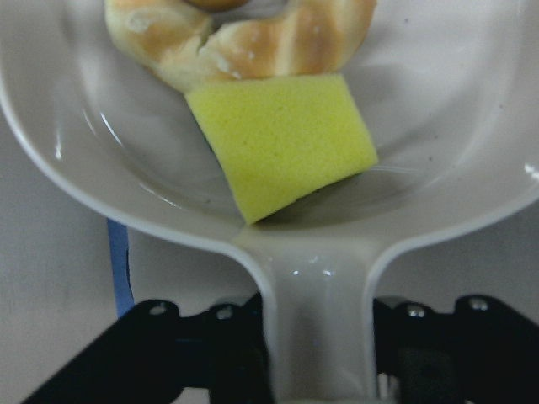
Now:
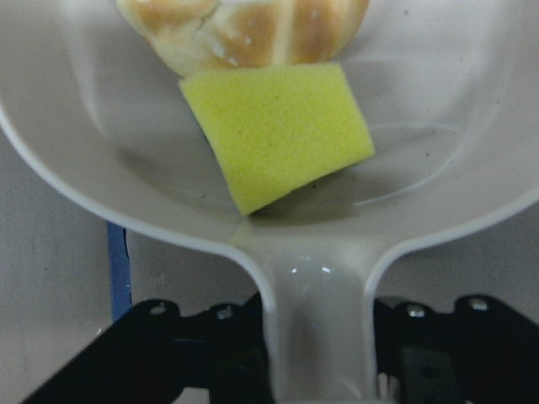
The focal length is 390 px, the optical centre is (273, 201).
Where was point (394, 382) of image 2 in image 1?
on the gripper
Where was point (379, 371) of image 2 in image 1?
on the gripper
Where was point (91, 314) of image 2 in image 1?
hidden
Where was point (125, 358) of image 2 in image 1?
on the gripper
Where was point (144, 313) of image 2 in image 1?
on the gripper
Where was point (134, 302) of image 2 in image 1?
hidden
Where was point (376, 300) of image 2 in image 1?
on the gripper
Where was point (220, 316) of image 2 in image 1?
on the gripper
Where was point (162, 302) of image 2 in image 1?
on the gripper
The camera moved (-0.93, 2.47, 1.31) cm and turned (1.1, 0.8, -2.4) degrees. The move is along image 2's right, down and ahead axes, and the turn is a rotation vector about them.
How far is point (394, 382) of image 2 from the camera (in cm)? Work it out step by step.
In image 1: it moves with the camera, so can't triangulate
Depth by eye ≈ 8.5 cm
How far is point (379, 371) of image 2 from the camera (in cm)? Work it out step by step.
In image 1: it moves with the camera, so can't triangulate
Depth by eye ≈ 10.6 cm
